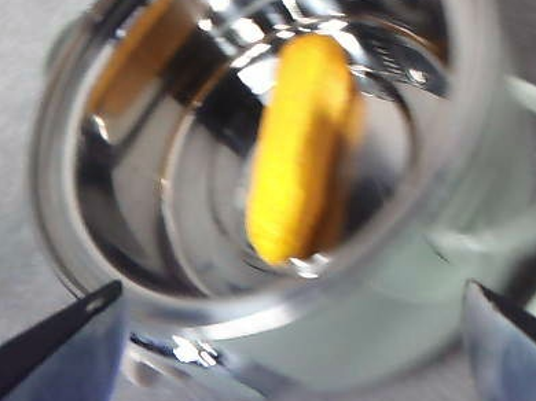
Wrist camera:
Judged by actual dimensions rather than image size, the smaller of the shiny pot at [164, 72] and the corn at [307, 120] is the corn.
Left/right direction to push the shiny pot at [164, 72] to the corn: right.
